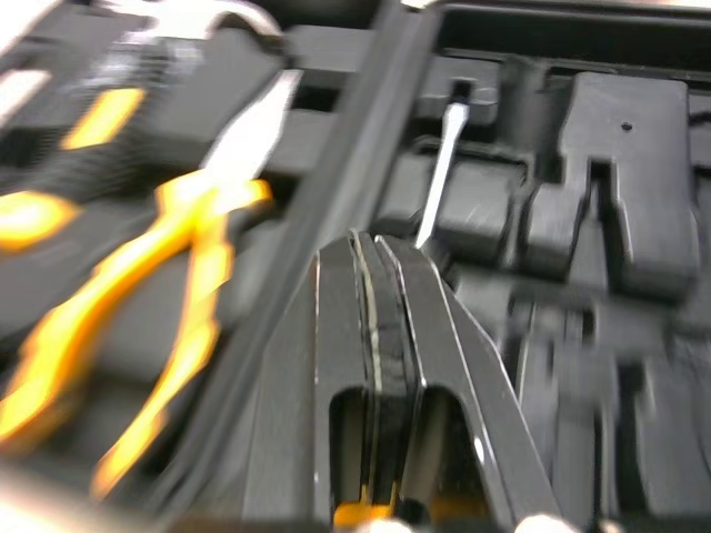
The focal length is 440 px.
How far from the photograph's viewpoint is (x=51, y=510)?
10.7cm

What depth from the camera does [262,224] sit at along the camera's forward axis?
0.471 ft

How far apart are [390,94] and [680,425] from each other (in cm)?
14.1

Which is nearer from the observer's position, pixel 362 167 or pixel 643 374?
pixel 643 374

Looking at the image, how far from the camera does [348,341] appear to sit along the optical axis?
6.1 cm

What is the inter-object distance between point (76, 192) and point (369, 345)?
14.7 cm

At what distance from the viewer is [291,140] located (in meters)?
0.162

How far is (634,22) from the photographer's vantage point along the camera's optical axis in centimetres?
18.3

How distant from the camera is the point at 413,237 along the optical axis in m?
0.142

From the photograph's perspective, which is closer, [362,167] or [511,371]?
[511,371]

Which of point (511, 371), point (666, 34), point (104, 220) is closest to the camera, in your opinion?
point (511, 371)

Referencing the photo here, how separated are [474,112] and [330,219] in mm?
79

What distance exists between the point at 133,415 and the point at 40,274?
0.191ft

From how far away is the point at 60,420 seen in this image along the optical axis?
0.407 feet

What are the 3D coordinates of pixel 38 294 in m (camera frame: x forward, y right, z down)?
(0.135, -0.100, 0.009)

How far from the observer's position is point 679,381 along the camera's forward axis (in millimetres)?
118

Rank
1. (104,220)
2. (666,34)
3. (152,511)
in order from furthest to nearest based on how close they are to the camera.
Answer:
(666,34) → (104,220) → (152,511)

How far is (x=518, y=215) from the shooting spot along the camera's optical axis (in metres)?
0.146

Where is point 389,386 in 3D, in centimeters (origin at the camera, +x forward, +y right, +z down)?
(5.8, 0.5, 1.6)

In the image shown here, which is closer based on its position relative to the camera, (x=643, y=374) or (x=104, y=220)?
(x=643, y=374)

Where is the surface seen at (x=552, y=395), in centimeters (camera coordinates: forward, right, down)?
(11.9, 5.5, 3.6)

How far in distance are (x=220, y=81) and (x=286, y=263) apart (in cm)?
10.0
